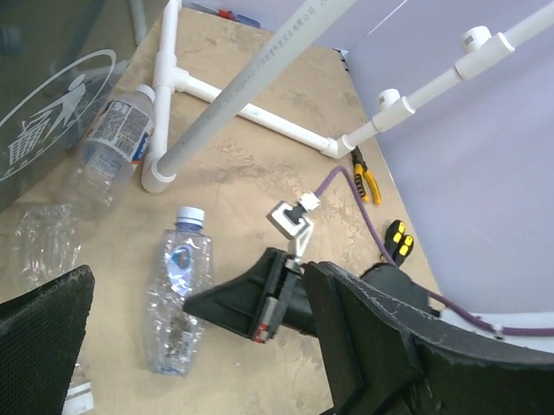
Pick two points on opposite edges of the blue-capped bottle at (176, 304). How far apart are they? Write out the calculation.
Actual span ≈ 17.8 cm
Endpoints: (166, 373), (192, 208)
Apparent span = √((192 − 166)² + (373 − 208)²) = 167 px
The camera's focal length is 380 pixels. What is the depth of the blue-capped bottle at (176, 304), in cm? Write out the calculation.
Distance from the camera = focal length × actual span / apparent span = 380 × 17.8 / 167 = 40.5 cm
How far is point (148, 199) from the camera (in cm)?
50.0
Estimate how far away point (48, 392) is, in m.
0.105
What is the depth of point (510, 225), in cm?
72.7
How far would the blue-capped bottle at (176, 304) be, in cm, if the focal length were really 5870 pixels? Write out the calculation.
Distance from the camera = focal length × actual span / apparent span = 5870 × 17.8 / 167 = 625.7 cm
